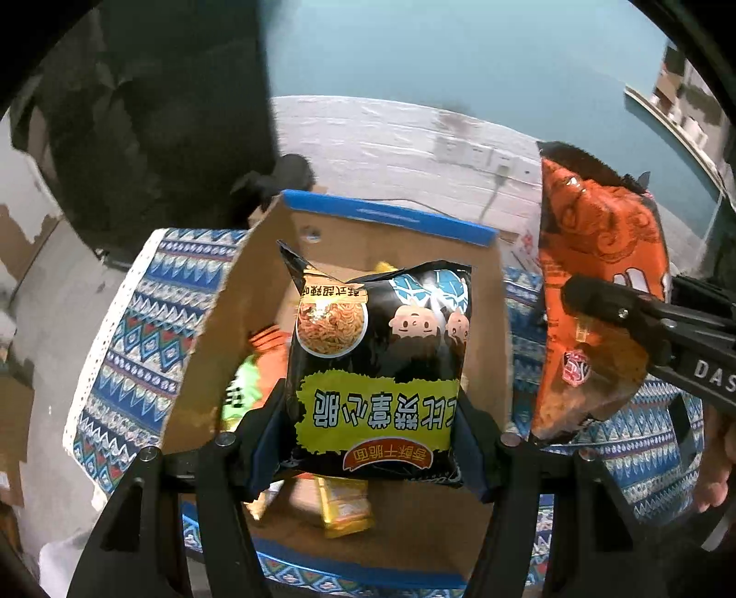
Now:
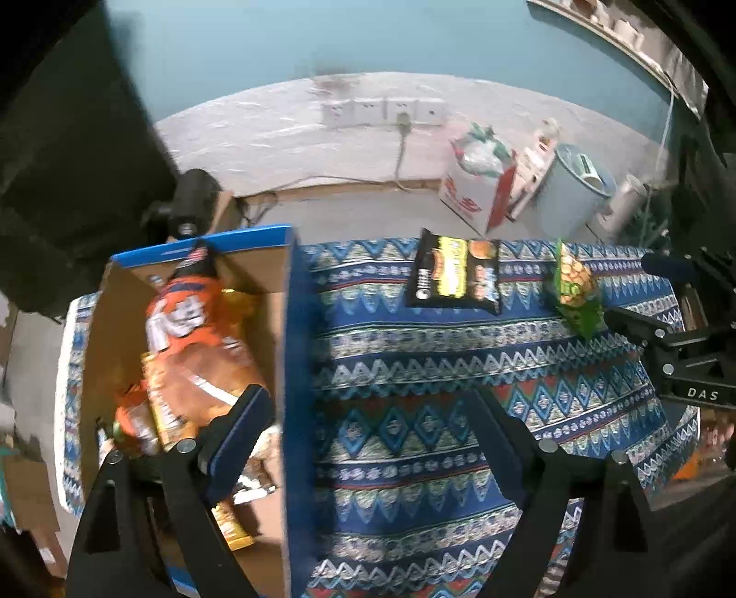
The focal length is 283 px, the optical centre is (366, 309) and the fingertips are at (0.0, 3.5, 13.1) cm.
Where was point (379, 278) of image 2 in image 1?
[516, 297]
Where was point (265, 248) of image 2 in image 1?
[463, 242]
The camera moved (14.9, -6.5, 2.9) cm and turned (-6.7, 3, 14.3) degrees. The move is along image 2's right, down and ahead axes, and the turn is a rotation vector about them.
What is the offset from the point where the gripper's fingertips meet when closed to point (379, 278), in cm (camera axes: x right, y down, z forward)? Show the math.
Same point in image 1: (516, 297)
Lens distortion: too large to triangulate
Depth by eye: about 30.4 cm
Right of the camera = (x - centre x) * depth / focal length = (379 - 366) * 30.4 / 283 = 1.4 cm
Down from the camera = (y - centre y) * depth / focal length = (278 - 309) * 30.4 / 283 = -3.3 cm
From the fingertips = (right, down, depth) - fingertips = (1.4, -3.3, 30.4) - (0.0, 3.5, 13.1) = (1.4, -6.8, 17.3) cm
Between the fingers? no
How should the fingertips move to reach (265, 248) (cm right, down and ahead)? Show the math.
Same point in image 1: (463, 242)
Lens distortion: too large to triangulate
Depth by eye: about 23.4 cm
Right of the camera: about -8.9 cm
Down from the camera: about -5.4 cm
From the fingertips = (right, down, depth) - fingertips = (-8.9, -5.4, 23.4) - (0.0, 3.5, 13.1) = (-8.9, -8.9, 10.3) cm
Between the fingers? no
